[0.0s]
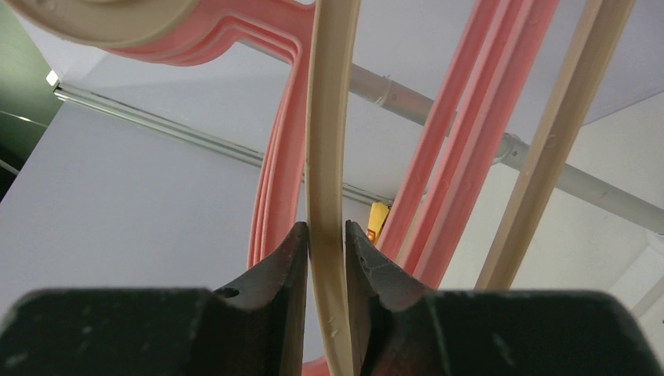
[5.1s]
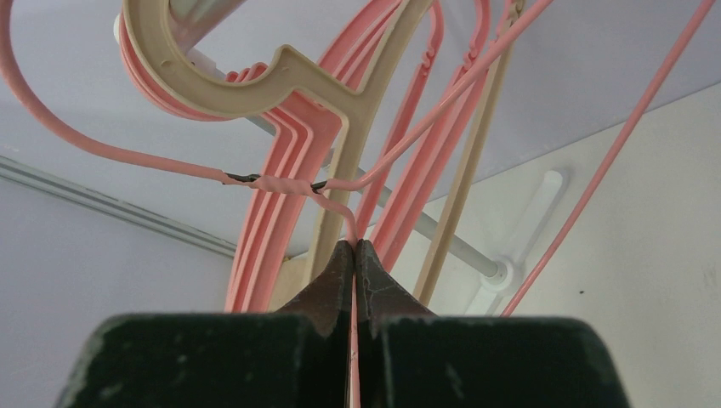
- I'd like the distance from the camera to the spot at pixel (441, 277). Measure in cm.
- 65.7 centimetres.
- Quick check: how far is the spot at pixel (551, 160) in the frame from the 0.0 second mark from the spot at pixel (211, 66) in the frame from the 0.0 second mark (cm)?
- 60.1 centimetres.
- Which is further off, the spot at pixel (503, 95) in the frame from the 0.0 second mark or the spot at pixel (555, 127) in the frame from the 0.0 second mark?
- The spot at pixel (503, 95) in the frame from the 0.0 second mark.
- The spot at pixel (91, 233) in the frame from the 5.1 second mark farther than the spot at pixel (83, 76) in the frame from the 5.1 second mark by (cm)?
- 24.5 centimetres.
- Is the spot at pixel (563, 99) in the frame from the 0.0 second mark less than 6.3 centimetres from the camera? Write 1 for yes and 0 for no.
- 0
